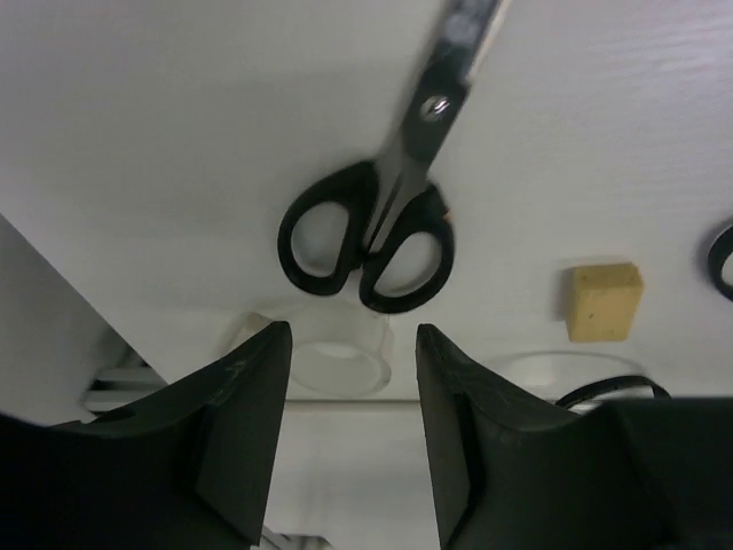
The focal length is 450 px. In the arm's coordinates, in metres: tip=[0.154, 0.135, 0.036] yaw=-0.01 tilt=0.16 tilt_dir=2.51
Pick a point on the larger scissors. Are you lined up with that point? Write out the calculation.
Larger scissors: at (372, 235)
Spot straight below the gripper: (363, 272)
Gap right in the image ≈ 0.003 m
Gap up in the image ≈ 0.016 m
Image right, in the arm's axes = (cos(yaw), sin(yaw)) = (cos(-0.01), sin(-0.01)) = (1.000, -0.010)
Image up, in the arm's axes = (-sin(yaw), cos(yaw)) = (0.010, 1.000)
Move = gap right × image right + gap up × image up = 0.003 × (1.000, -0.010) + 0.016 × (0.010, 1.000) = (0.003, 0.016) m
Target = tip + move = (0.154, 0.135) + (0.003, 0.016) = (0.157, 0.151) m
Length of the move = √(0.003² + 0.016²) = 0.016 m
Lined up (within 0.02 m)? 0.016 < 0.02, so yes
